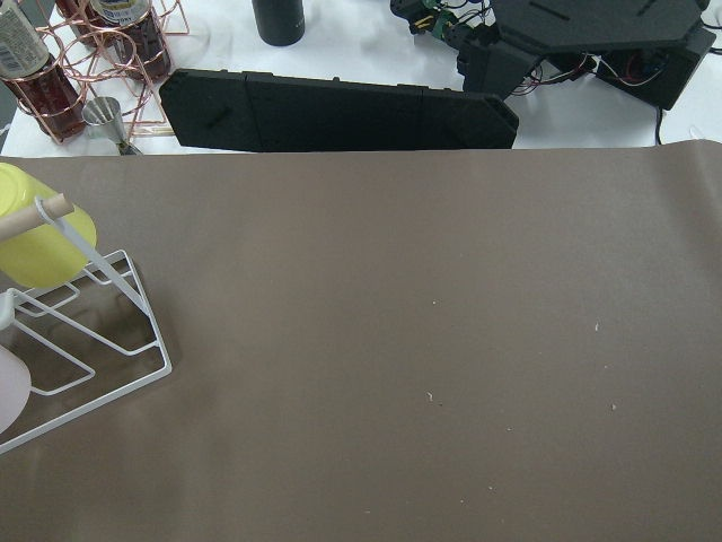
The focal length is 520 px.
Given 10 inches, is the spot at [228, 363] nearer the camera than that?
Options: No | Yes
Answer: No
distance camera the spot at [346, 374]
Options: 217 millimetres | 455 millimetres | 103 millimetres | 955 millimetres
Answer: 455 millimetres
